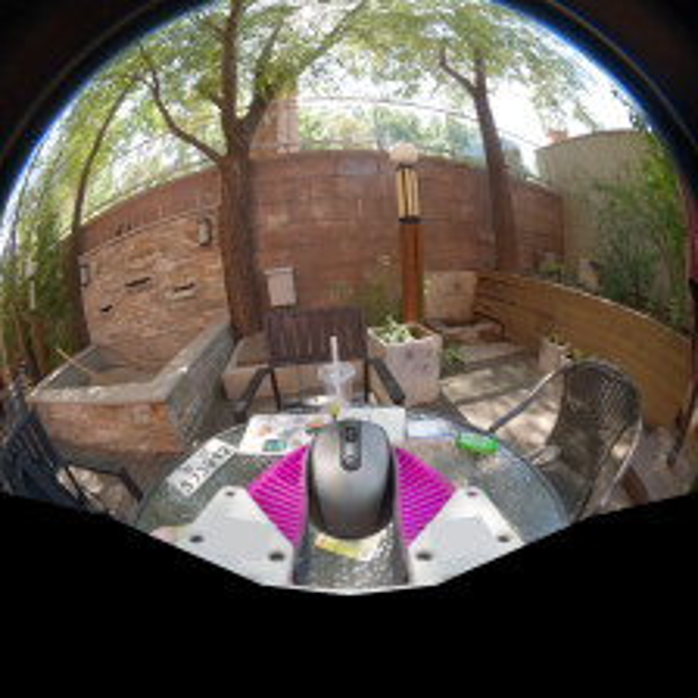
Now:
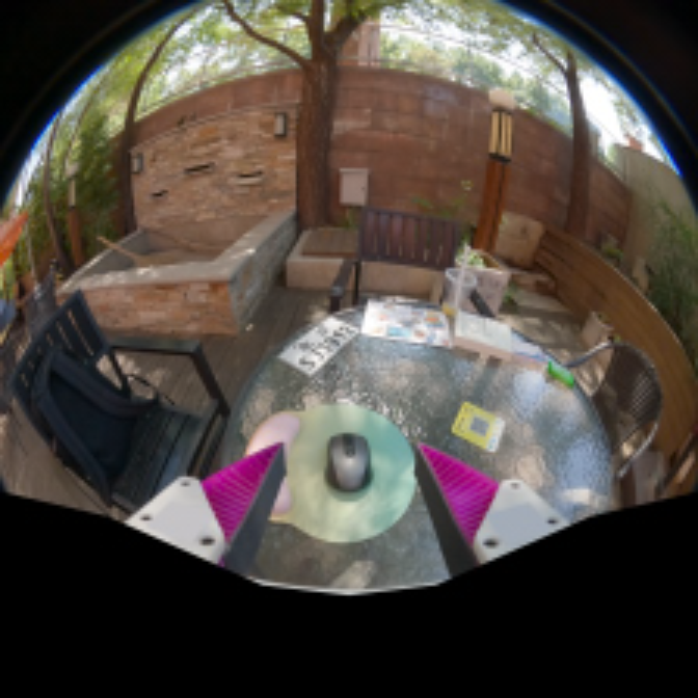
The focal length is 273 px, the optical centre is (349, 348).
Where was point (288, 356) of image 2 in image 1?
[173, 479]
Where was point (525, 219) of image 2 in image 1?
[455, 273]
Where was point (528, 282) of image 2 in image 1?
[471, 335]
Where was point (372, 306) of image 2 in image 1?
[255, 422]
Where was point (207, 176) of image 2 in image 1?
[145, 291]
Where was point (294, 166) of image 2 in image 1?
[222, 275]
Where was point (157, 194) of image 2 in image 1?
[104, 309]
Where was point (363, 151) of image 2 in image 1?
[284, 248]
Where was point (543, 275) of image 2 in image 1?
[486, 323]
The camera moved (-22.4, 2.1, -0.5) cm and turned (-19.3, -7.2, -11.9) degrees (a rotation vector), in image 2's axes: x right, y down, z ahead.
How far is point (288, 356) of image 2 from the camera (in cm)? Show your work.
Same point in image 1: (173, 479)
Lens distortion: too large to triangulate
Estimated depth ≈ 54.0 cm
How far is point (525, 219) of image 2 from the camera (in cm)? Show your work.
Same point in image 1: (455, 273)
Lens distortion: too large to triangulate
Estimated depth ≈ 274.4 cm
